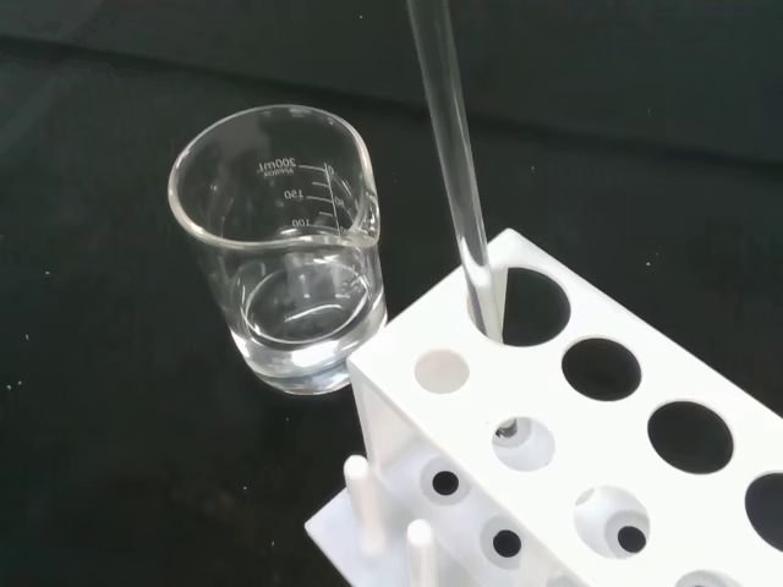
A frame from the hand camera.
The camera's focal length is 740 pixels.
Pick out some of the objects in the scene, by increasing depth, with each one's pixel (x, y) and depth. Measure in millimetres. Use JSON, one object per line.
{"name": "white test tube rack", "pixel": [485, 466], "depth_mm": 195}
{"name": "clear glass beaker", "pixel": [278, 204], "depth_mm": 300}

